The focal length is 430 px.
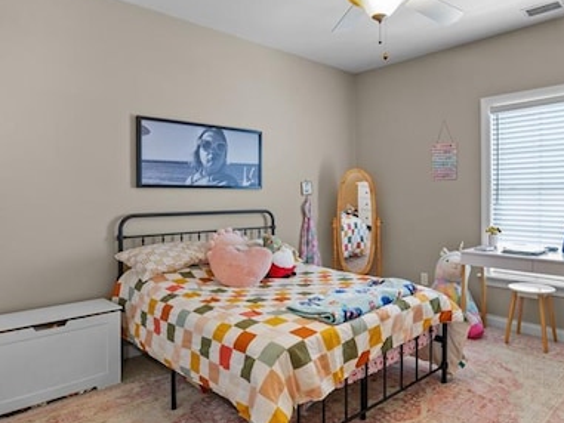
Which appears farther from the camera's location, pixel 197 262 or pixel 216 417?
pixel 197 262

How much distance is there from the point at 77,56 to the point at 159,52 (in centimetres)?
59

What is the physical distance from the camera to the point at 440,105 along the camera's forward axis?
4134 mm

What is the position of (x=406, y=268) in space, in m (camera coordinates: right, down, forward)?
(1.39, 0.63, 4.59)

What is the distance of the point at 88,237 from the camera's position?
134 inches

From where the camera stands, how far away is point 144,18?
3.57m

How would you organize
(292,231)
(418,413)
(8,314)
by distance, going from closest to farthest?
(418,413) → (8,314) → (292,231)

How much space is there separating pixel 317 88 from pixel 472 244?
2.37m

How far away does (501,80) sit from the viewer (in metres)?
3.60

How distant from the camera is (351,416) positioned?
235cm

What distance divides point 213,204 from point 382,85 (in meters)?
2.34

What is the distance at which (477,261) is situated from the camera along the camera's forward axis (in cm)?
325

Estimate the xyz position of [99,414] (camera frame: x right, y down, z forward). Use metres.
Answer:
(-1.01, 1.17, 2.71)

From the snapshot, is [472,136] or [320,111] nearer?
[472,136]

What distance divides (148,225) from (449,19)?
8.91 feet

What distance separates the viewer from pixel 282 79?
441cm

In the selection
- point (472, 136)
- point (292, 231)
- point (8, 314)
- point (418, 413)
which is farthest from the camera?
point (292, 231)

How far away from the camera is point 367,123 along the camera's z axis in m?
4.93

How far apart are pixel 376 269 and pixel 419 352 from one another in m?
1.93

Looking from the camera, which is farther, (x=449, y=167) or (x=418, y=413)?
(x=449, y=167)

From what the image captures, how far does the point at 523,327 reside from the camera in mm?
3531

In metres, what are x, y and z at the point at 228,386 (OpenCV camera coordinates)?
(-0.23, 0.81, 2.07)

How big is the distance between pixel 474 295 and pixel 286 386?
2.77m
